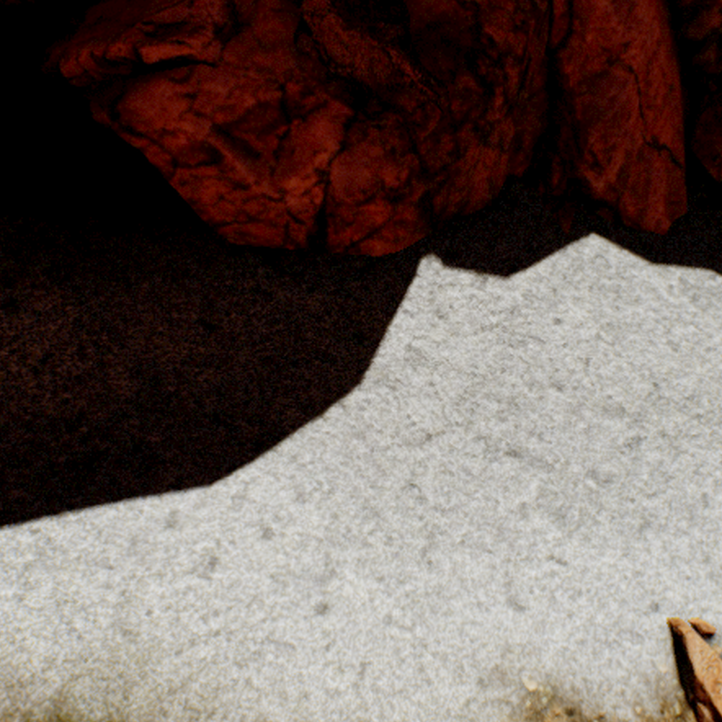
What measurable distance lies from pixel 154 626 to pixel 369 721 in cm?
273

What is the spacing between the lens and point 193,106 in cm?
846

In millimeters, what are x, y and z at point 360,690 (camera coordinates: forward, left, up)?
(6255, -27, -3875)

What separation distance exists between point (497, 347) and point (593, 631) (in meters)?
4.47

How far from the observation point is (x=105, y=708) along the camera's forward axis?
19.8 ft

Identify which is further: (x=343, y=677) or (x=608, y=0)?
(x=608, y=0)

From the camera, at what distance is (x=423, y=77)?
8459 mm

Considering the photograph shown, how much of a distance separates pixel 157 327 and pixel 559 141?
322 inches

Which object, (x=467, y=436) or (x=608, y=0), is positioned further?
(x=608, y=0)

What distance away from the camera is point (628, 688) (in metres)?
6.74

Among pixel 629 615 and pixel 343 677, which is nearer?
pixel 343 677

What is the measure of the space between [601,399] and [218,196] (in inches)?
285

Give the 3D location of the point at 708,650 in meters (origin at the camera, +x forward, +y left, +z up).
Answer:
(7.07, -5.04, -4.21)

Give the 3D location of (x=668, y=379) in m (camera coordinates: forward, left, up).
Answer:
(9.34, -5.89, -0.36)

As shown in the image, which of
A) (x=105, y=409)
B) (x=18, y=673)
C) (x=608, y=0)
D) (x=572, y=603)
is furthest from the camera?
(x=608, y=0)

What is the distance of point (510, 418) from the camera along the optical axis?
27.1 feet

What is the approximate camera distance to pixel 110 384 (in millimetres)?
7972

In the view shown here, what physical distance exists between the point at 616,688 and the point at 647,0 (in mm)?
12253

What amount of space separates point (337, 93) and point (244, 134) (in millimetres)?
1693

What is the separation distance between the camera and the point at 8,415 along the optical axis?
25.5 feet

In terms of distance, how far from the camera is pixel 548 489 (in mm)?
7888

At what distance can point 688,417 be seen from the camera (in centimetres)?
914

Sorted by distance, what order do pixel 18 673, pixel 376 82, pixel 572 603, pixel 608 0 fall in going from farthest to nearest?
pixel 608 0, pixel 376 82, pixel 572 603, pixel 18 673
